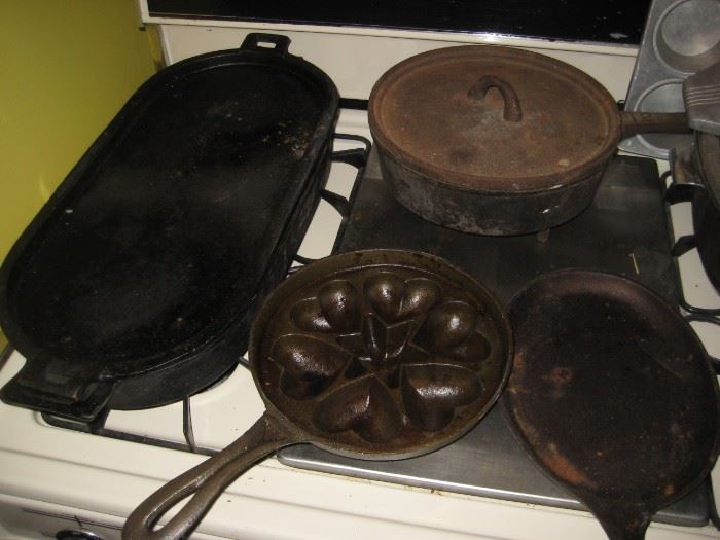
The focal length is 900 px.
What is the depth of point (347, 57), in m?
1.067
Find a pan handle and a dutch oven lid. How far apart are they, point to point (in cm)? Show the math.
Pan handle: at (653, 122), depth ≈ 88.5 cm
Dutch oven lid: at (495, 119), depth ≈ 89.2 cm
Gap across the image ≈ 15.5 cm
Depth gap = 89.2 - 88.5 = 0.7 cm
Distance = √(gap across the image² + depth gap²) = √(15.5² + 0.7²) = 15.5 cm
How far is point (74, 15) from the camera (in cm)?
97.8
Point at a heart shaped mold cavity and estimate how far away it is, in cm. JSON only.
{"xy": [360, 410], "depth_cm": 78.7}
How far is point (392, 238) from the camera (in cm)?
94.1
